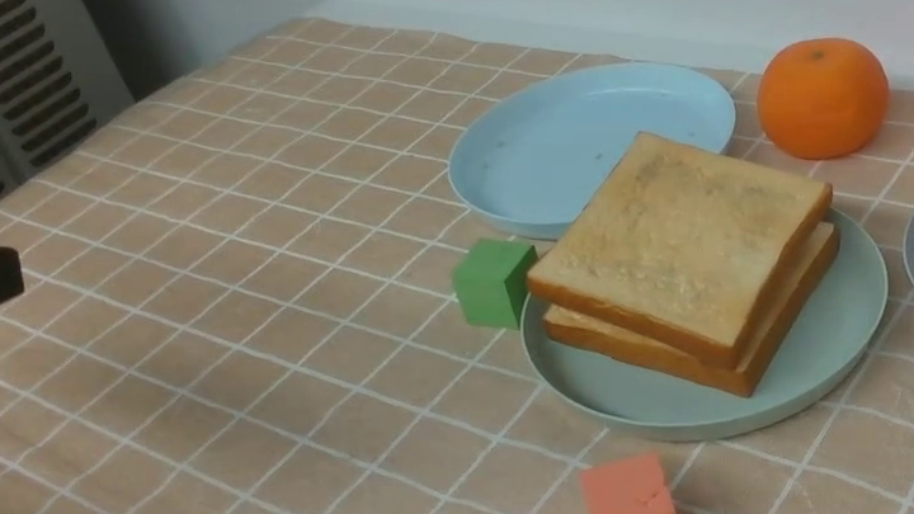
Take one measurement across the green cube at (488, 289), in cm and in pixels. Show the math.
Physical size ~ 4.8 cm
Endpoints: (479, 325), (501, 240)
Apparent size = sqrt((501 - 479)**2 + (325 - 240)**2) = 88 px
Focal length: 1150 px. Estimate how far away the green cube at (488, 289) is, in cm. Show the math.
Distance = focal length * physical size / apparent size = 1150 * 4.8 / 88 = 62.7 cm
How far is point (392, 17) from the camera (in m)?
0.99
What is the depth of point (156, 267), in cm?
75.2
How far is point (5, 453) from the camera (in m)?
0.63
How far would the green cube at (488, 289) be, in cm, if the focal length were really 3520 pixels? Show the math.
Distance = focal length * physical size / apparent size = 3520 * 4.8 / 88 = 192.0 cm
